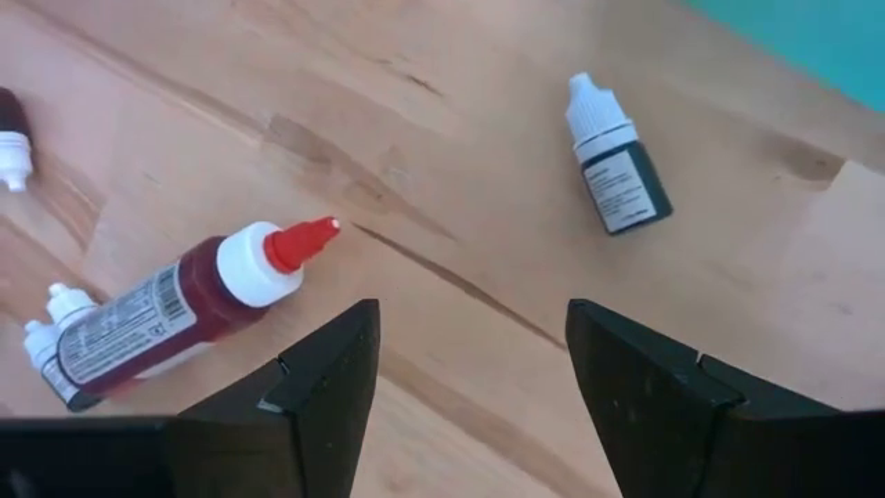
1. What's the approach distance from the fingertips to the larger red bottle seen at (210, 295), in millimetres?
40 mm
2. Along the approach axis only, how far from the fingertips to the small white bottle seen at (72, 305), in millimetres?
78 mm
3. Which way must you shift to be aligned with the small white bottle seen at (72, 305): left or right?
left
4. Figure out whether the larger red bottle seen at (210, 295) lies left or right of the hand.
left
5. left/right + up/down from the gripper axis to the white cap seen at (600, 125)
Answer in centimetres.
right 3 cm, up 4 cm
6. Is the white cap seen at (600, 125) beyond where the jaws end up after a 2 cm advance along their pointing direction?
yes
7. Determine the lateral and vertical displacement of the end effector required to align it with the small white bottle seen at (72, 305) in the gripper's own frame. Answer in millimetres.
left 173 mm, down 36 mm
